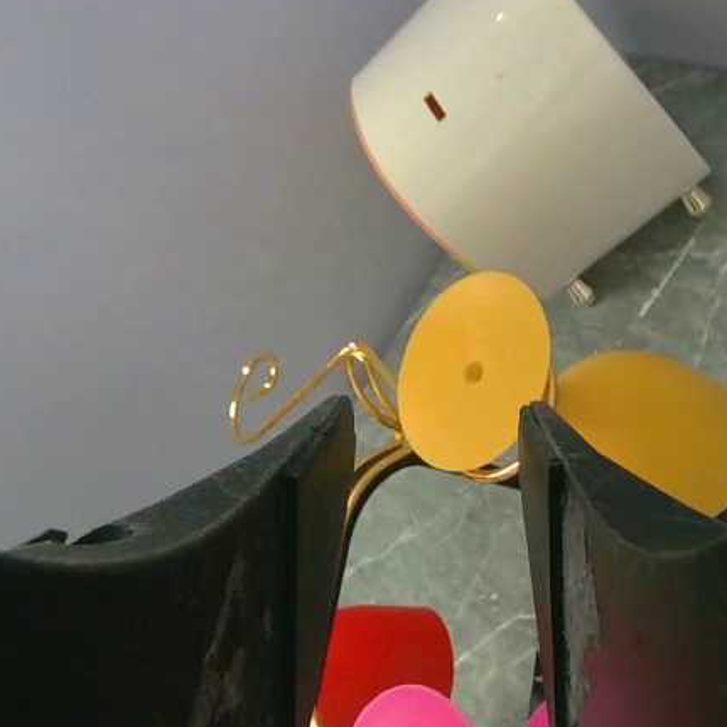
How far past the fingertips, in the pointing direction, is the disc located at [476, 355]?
Around 2.7 inches.
